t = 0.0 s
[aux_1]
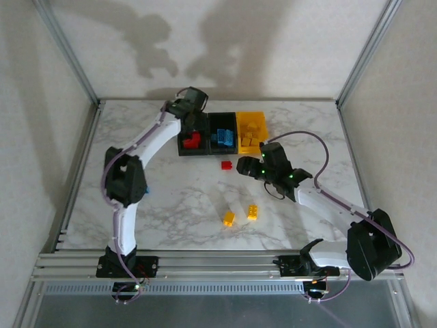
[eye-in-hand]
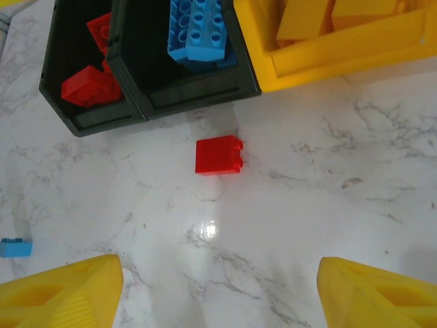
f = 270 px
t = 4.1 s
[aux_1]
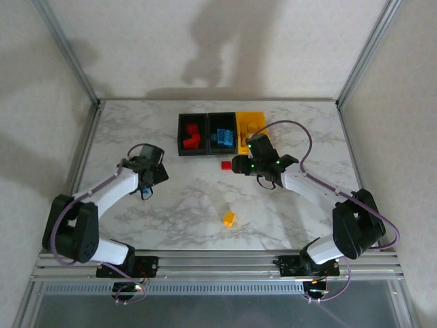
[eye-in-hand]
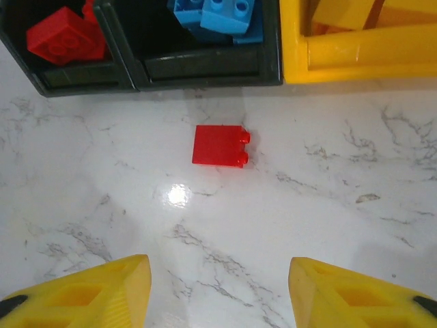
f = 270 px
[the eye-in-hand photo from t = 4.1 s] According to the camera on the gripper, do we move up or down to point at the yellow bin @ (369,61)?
Move the hand up.
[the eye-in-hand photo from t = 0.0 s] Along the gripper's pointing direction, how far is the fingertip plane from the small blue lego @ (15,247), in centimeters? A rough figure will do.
Around 21 cm to go.
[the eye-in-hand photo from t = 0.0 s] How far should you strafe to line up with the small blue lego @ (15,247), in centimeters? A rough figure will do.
28 cm to the left, more or less.
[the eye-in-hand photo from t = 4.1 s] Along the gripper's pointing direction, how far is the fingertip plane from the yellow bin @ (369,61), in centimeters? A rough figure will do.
Looks like 10 cm.
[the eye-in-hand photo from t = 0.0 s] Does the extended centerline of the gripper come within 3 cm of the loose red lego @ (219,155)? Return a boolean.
true
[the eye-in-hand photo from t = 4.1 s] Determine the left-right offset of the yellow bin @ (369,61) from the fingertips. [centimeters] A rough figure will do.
For the yellow bin @ (369,61): 9 cm to the right.
